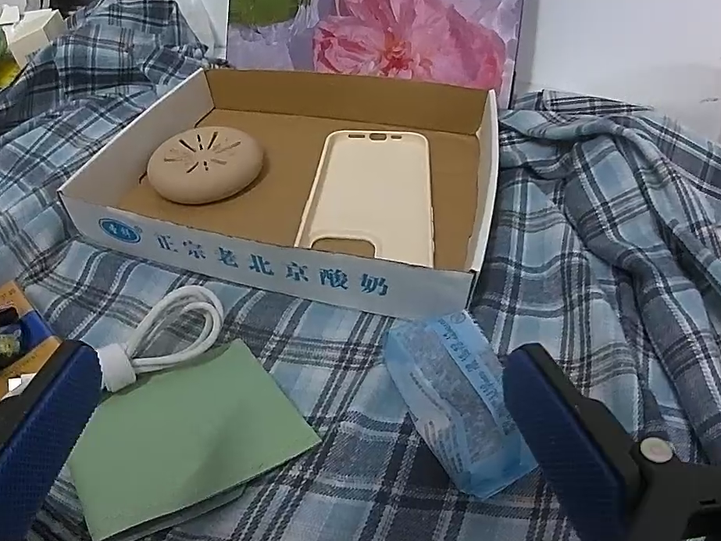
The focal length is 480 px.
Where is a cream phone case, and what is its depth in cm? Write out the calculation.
Pixel: (371, 187)
Edge pixels: (313, 183), (431, 201)
Size in the image = √((431 - 313)² + (201 - 183)²) = 119 px
Real size ≈ 7.5 cm
Distance from the camera = focal length × real size / size in the image = 480 × 7.5 / 119 = 30.3 cm
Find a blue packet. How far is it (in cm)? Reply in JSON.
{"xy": [445, 370], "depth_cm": 16.2}
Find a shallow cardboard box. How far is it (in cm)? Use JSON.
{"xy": [241, 239], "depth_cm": 22.2}
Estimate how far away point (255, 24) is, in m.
0.467
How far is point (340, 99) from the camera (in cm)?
36.6
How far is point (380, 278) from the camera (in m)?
0.207
